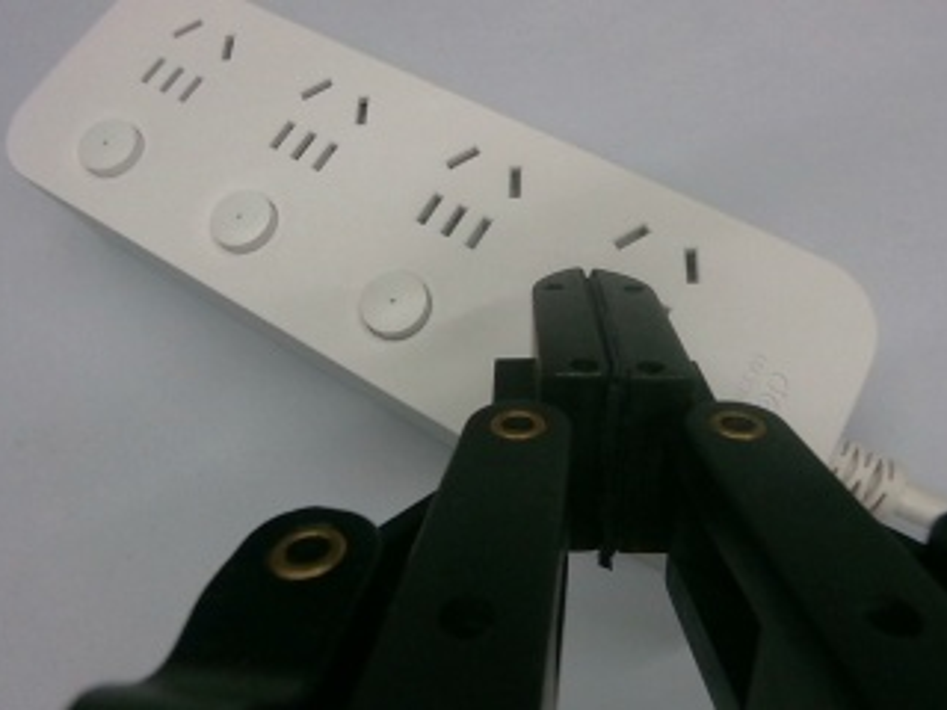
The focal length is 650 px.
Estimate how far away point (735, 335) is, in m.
0.128
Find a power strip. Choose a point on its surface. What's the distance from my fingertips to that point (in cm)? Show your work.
Where the fingertips would meet: at (599, 366), depth ≈ 11.2 cm
Power strip: at (362, 208), depth ≈ 14.5 cm
Ahead = object depth − fingertip depth = 14.5 − 11.2 = 3.3 cm
Right of the fingertips ≈ -5.0 cm
Down from the fingertips ≈ -3.5 cm
Distance = √(ahead² + right² + down²) = √(3.3² + (-5.0)² + (-3.5)²) = 6.9 cm
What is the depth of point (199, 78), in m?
0.160
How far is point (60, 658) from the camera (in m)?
0.149
